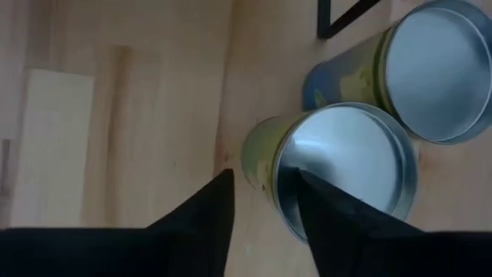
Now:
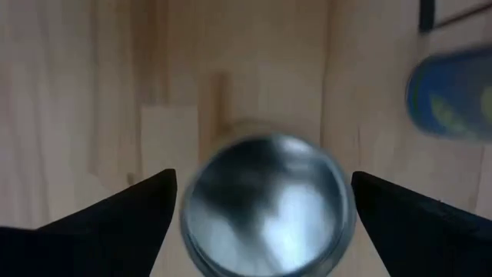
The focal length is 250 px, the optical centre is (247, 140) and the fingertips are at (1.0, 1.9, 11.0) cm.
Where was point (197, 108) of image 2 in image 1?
[93, 79]
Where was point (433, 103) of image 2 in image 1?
[316, 98]
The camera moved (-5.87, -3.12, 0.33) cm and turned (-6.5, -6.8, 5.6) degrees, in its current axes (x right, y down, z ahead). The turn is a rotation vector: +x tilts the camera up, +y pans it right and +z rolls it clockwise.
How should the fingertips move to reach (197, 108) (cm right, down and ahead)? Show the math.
In image 1: (93, 79)
Lens distortion: small
Without the rotation = (93, 79) rotated by (6.5, 6.8, -5.6) degrees = (121, 67)
Disparity in x = 121 − 197 = -76 px
Pixels from centre = 121 − 247 = -126 px
Depth = (focal length × move right − pixels from centre × move ahead) ÷ disparity = (250 × (-5.87) − (-126) × 0.33) ÷ (-76) = (-1467.5 − (-41.58)) ÷ (-76) = -1425.92 ÷ (-76) = 18.8 cm
Right of the camera = (x − centre x) × depth ÷ focal length = (197 − 247) × 18.8 ÷ 250 = -3.8 cm
Down from the camera = (y − centre y) × depth ÷ focal length = (108 − 140) × 18.8 ÷ 250 = -2.4 cm
From the fingertips = (right, down, depth) − fingertips = (-3.8, -2.4, 18.8) − (1.0, 1.9, 11.0) = (-4.8, -4.3, 7.8) cm
If I closed now, would that point be between the fingertips? no
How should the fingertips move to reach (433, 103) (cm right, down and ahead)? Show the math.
In image 1: (316, 98)
Lens distortion: small
Without the rotation = (316, 98) rotated by (6.5, 6.8, -5.6) degrees = (345, 57)
Disparity in x = 345 − 433 = -88 px
Pixels from centre = 345 − 247 = 98 px
Depth = (focal length × move right − pixels from centre × move ahead) ÷ disparity = (250 × (-5.87) − 98 × 0.33) ÷ (-88) = (-1467.5 − 32.34) ÷ (-88) = -1499.84 ÷ (-88) = 17.0 cm
Right of the camera ≈ 12.9 cm
Down from the camera ≈ -2.6 cm
From the fingertips = (right, down, depth) − fingertips = (12.9, -2.6, 17.0) − (1.0, 1.9, 11.0) = (11.9, -4.5, 6.0) cm
If I closed now, would that point be between the fingertips? no
